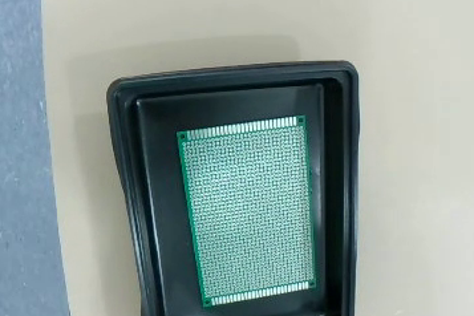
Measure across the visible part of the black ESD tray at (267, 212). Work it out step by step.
Actual span ≈ 13.1 cm
Edge pixels: (131, 228), (355, 203)
Apparent span = √((355 − 131)² + (228 − 203)²) = 225 px
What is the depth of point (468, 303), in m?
0.349
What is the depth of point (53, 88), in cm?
26.8
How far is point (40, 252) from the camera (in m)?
1.211
